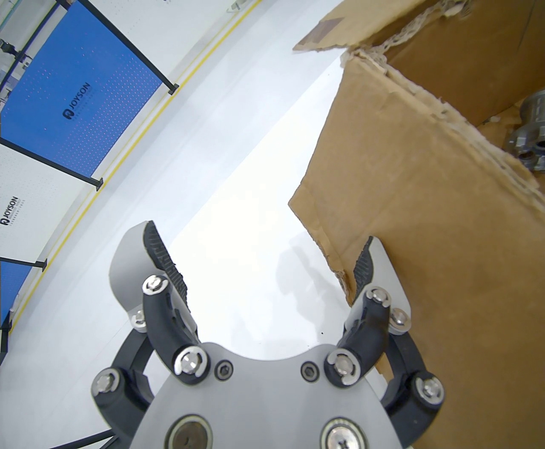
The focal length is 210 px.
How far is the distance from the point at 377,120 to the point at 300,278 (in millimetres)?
183

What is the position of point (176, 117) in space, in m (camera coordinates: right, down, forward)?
(-0.857, -1.085, 1.952)

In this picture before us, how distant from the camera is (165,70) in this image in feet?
6.80

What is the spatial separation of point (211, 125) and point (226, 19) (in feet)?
5.01

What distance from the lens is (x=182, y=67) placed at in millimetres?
2142

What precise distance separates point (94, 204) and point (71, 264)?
2.266 ft

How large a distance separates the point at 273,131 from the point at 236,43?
2290 millimetres

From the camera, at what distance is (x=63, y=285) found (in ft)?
6.61

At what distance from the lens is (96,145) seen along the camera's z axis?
6.896 feet

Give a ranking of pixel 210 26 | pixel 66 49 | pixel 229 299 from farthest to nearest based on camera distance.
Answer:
pixel 210 26, pixel 66 49, pixel 229 299

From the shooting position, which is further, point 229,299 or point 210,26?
point 210,26

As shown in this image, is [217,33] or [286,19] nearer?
[286,19]

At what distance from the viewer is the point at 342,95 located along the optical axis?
0.389 feet

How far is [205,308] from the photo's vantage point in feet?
0.95

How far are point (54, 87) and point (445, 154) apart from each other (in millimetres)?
2834

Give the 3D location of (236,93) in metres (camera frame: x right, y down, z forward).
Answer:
(-0.219, -1.092, 1.614)

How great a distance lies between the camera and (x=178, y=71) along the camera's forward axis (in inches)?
84.38

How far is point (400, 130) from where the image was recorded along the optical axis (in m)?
0.09

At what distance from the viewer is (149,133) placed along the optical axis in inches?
83.59

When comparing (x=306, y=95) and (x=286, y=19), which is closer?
(x=306, y=95)

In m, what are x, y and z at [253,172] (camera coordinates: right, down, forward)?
(-0.017, -0.091, 0.332)

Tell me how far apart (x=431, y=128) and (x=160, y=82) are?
279.4cm

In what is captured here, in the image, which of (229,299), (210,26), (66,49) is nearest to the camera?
(229,299)
